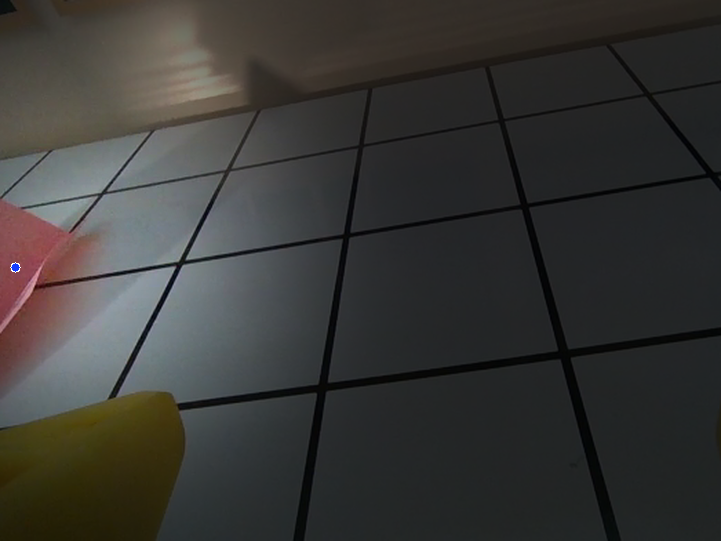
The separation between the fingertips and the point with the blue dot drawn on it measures 13in.
